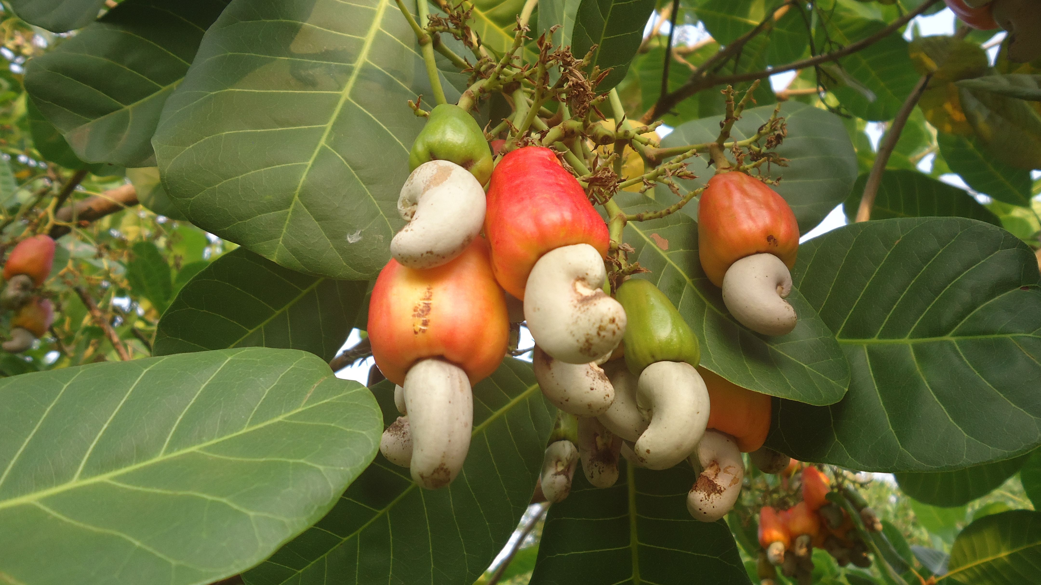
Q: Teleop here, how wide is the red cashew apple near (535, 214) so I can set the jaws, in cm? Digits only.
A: 3.9
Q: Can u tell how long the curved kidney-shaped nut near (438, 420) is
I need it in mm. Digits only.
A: 39
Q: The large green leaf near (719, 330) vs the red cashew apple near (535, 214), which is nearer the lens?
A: red cashew apple
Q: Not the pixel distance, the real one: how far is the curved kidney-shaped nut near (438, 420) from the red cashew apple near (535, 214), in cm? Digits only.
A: 7.1
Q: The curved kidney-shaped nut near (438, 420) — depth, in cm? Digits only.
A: 27.4
